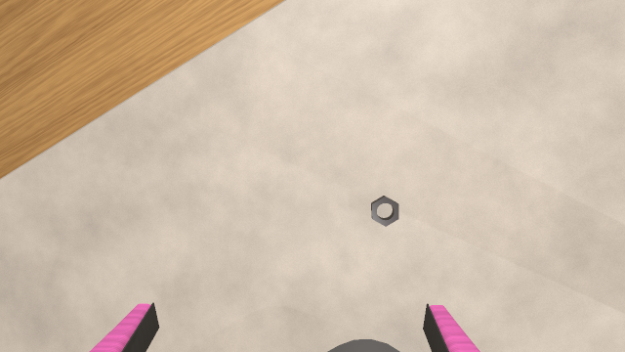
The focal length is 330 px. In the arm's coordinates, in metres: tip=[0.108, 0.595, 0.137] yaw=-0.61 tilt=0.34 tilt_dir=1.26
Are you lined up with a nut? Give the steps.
Nut: pixel (385, 220)
Where the gripper would land: (318, 241)
Gap right in the picture ≈ 0.050 m
Gap up in the picture ≈ 0.019 m
Picture right, in the arm's axes = (cos(yaw), sin(yaw)) = (cos(-0.61), sin(-0.61)) = (0.820, -0.573)
Picture up, in the arm's axes = (-sin(yaw), cos(yaw)) = (0.573, 0.820)
Move = gap right * picture right + gap up * picture up = 0.050 * (0.820, -0.573) + 0.019 * (0.573, 0.820) = (0.052, -0.013) m
Goal = tip + move = (0.108, 0.595) + (0.052, -0.013) = (0.160, 0.582) m
Length of the move = sqrt(0.052^2 + (-0.013)^2) = 0.054 m
Lined up (within 0.02 m)? 0.054 >= 0.02, so no
